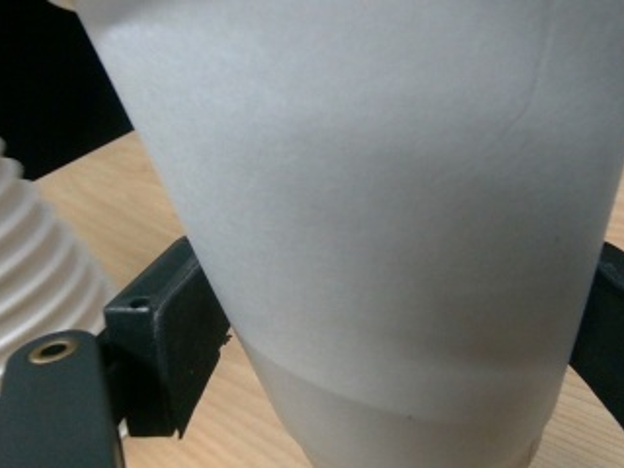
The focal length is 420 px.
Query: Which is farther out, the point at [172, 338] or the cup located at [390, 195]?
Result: point at [172, 338]
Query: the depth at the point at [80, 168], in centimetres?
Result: 58.1
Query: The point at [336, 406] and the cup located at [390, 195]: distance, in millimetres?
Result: 41
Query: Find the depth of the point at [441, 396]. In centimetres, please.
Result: 6.6
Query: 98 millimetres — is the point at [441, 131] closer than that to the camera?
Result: Yep.
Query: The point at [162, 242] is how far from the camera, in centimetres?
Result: 39.4
